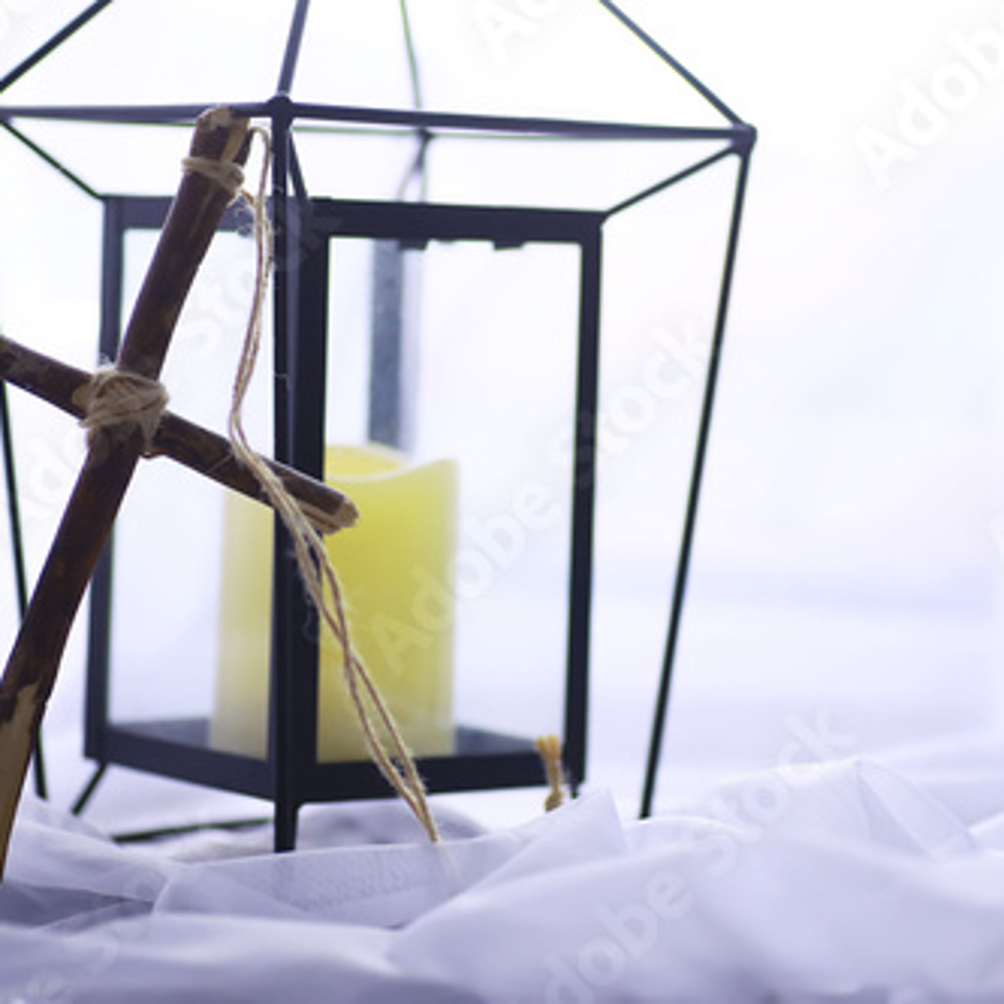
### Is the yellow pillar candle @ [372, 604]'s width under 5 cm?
No.

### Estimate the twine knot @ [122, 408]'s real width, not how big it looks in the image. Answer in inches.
Around 0.9 in.

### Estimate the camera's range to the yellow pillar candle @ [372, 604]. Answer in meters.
Around 0.829 m.

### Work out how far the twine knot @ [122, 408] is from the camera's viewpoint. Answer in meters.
Around 0.744 m.

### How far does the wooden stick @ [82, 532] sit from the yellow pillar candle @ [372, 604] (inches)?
Around 4.4 in.

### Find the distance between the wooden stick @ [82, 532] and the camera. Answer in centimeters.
Around 74.5 cm.

